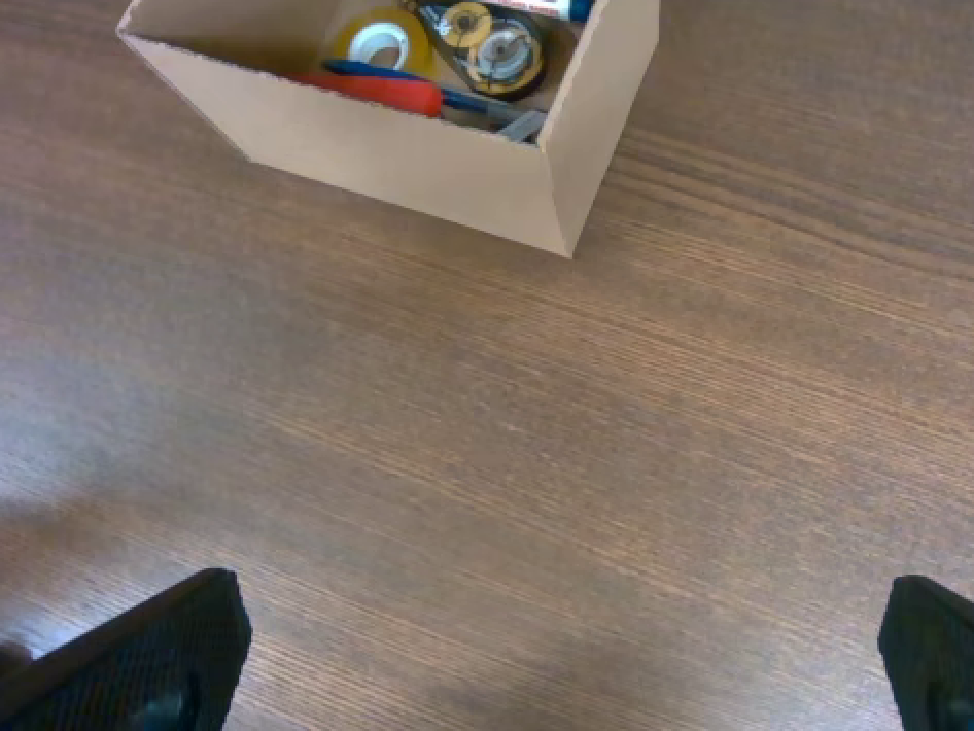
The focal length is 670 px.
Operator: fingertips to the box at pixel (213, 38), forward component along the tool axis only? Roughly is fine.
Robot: Roughly 27 cm.
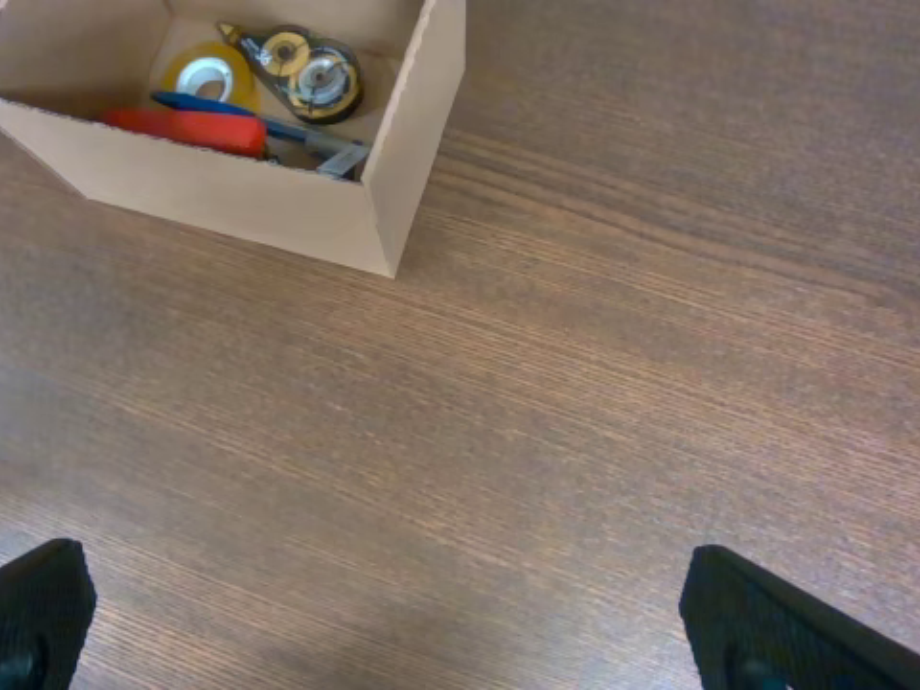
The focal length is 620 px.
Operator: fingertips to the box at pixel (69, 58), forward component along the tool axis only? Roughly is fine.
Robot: Roughly 28 cm.
